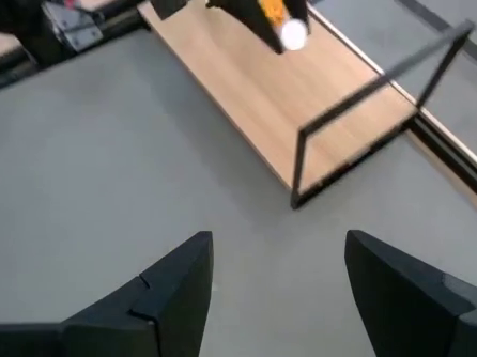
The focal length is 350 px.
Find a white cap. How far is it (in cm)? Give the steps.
Position in the image: (293, 30)
Edge pixels: (280, 34), (307, 34)
Span in the image = 307 - 280 = 27 px
Physical span: about 2.5 cm
Depth = focal length * physical span / span in the image = 350 * 2.5 / 27 = 32.4 cm
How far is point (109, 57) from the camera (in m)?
0.566
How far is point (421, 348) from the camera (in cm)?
6.8
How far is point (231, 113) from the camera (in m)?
0.454
